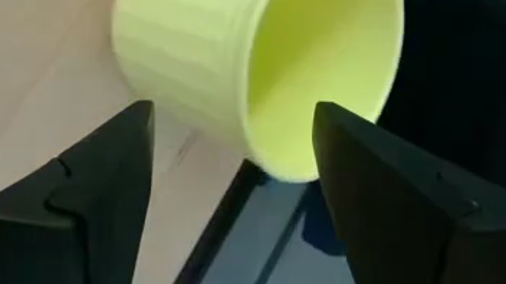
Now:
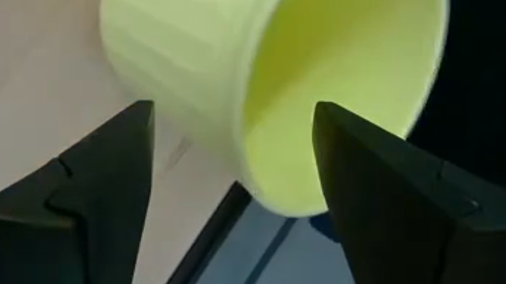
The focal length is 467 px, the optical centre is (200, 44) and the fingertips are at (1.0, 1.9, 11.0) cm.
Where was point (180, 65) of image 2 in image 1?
[187, 65]
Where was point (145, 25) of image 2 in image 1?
[156, 31]
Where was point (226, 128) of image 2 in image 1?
[235, 116]
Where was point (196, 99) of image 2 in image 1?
[205, 93]
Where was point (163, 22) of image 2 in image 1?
[172, 27]
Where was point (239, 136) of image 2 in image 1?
[246, 124]
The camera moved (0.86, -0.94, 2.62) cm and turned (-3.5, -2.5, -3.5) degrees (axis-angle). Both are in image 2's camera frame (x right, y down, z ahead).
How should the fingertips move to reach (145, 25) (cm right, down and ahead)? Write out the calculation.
Same point in image 1: (156, 31)
Lens distortion: small
With the camera's turn undone = (156, 31) rotated by (3.5, 2.5, 3.5) degrees = (178, 0)
Parallax in x = 178 - 145 = 33 px
Pixels from centre = 178 - 200 = -22 px
Depth = (focal length · move right - pixels from centre · move ahead) / parallax = (467 · 0.86 - (-22) · 2.62) / 33 = (401.62 - (-57.64)) / 33 = 459.26 / 33 = 13.9 cm
Right of the camera = (x - centre x) · depth / focal length = (145 - 200) · 13.9 / 467 = -1.6 cm
Down from the camera = (y - centre y) · depth / focal length = (25 - 44) · 13.9 / 467 = -0.6 cm
Offset = (right, down, depth) - fingertips = (-1.6, -0.6, 13.9) - (1.0, 1.9, 11.0) = (-2.6, -2.5, 2.9) cm
Between the fingers? no
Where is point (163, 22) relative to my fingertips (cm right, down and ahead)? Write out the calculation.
Same point in image 1: (172, 27)
Lens distortion: small
With the camera's turn undone = (172, 27) rotated by (3.5, 2.5, 3.5) degrees = (194, -3)
Parallax in x = 194 - 163 = 31 px
Pixels from centre = 194 - 200 = -6 px
Depth = (focal length · move right - pixels from centre · move ahead) / parallax = (467 · 0.86 - (-6) · 2.62) / 31 = (401.62 - (-15.72)) / 31 = 417.34 / 31 = 13.5 cm
Right of the camera = (x - centre x) · depth / focal length = (163 - 200) · 13.5 / 467 = -1.1 cm
Down from the camera = (y - centre y) · depth / focal length = (22 - 44) · 13.5 / 467 = -0.6 cm
Offset = (right, down, depth) - fingertips = (-1.1, -0.6, 13.5) - (1.0, 1.9, 11.0) = (-2.1, -2.5, 2.5) cm
Between the fingers? no
